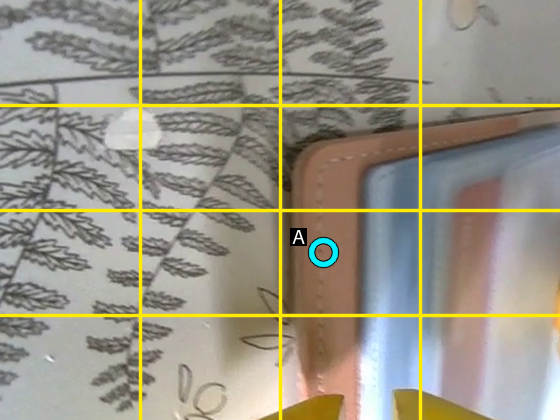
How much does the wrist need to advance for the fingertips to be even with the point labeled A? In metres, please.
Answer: approx. 0.011 m
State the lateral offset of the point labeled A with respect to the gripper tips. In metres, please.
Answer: 0.008 m left
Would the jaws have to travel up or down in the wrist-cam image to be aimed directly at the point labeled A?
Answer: up
